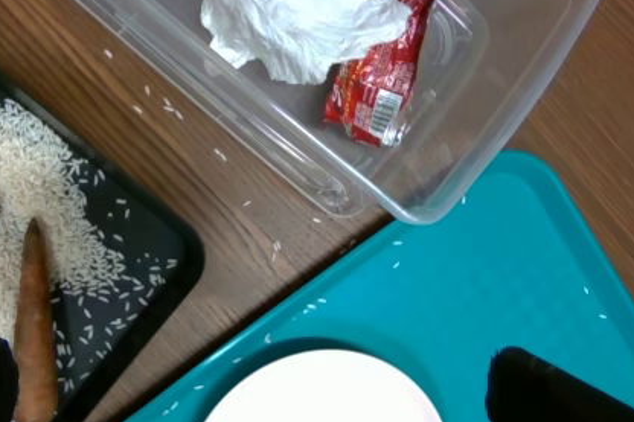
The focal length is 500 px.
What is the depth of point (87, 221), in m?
0.318
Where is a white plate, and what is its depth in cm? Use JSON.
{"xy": [329, 409], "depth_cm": 34.0}
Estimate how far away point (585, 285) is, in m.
0.385
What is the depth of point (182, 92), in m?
0.333
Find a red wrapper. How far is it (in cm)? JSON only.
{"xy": [369, 96], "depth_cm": 33.4}
